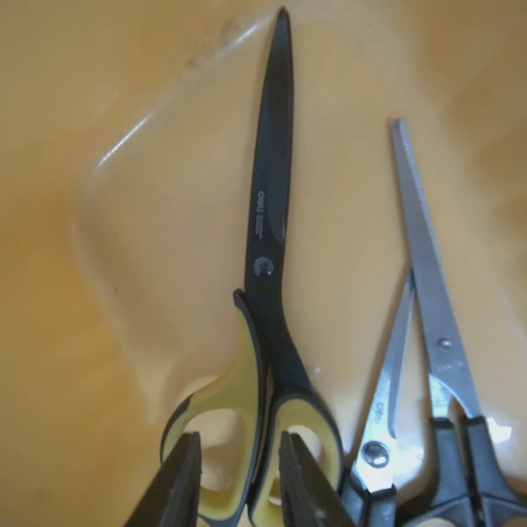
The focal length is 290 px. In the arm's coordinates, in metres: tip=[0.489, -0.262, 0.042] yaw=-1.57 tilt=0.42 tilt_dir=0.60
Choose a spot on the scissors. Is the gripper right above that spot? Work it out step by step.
Scissors: at (295, 407)
Where the gripper would land: (246, 431)
Offset right in the image ≈ 0.016 m
Offset up in the image ≈ 0.008 m
Image right, in the arm's axes = (cos(yaw), sin(yaw)) = (cos(-1.57), sin(-1.57)) = (0.001, -1.000)
Image up, in the arm's axes = (-sin(yaw), cos(yaw)) = (1.000, 0.001)
Move = offset right × image right + offset up × image up = 0.016 × (0.001, -1.000) + 0.008 × (1.000, 0.001) = (0.008, -0.016) m
New position = tip + move = (0.489, -0.262) + (0.008, -0.016) = (0.497, -0.278) m
Distance to move = √(0.008² + (-0.016)²) = 0.018 m
Lined up (within 0.02 m)? 0.018 < 0.02, so yes
